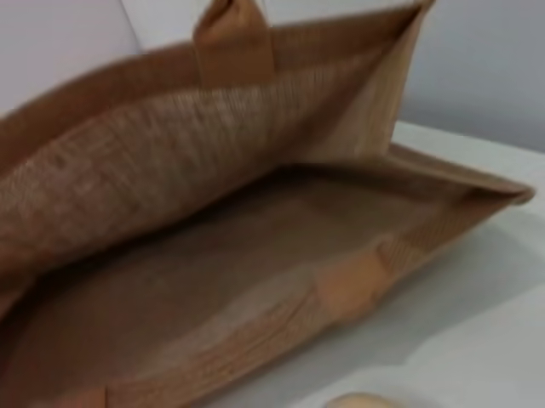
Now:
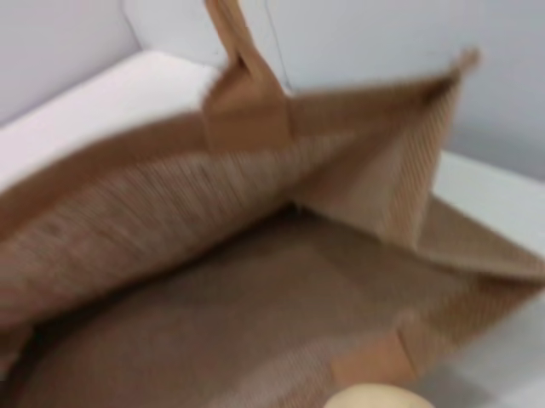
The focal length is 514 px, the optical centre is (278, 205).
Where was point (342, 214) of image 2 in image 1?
[325, 153]
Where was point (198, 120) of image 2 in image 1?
[191, 51]
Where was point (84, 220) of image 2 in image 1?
[87, 156]
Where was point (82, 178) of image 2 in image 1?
[86, 108]
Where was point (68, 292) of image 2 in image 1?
[71, 238]
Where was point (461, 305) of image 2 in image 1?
[433, 227]
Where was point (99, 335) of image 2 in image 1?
[99, 286]
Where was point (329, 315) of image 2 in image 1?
[314, 251]
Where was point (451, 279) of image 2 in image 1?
[425, 208]
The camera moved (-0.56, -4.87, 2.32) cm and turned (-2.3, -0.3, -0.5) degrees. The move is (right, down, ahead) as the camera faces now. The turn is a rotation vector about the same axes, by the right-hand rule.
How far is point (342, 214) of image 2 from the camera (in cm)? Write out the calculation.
Same point in image 1: (325, 153)
Lens distortion: small
Corrected for the turn = (325, 153) rotated by (2.3, 0.3, 0.5) degrees = (328, 132)
Disparity in y = 132 - 214 = -82 px
Pixels from centre = 132 - 205 = -73 px
Depth = (focal length * move down - pixels from centre * move ahead) / disparity = (514 * (-4.87) - (-73) * 2.32) / (-82) = (-2503.18 - (-169.36)) / (-82) = -2333.82 / (-82) = 28.5 cm
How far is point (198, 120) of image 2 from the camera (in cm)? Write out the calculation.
Same point in image 1: (191, 51)
Lens distortion: small
Corrected for the turn = (191, 51) rotated by (2.3, 0.3, 0.5) degrees = (194, 28)
Disparity in y = 28 - 120 = -92 px
Pixels from centre = 28 - 205 = -177 px
Depth = (focal length * move down - pixels from centre * move ahead) / disparity = (514 * (-4.87) - (-177) * 2.32) / (-92) = (-2503.18 - (-410.64)) / (-92) = -2092.54 / (-92) = 22.7 cm
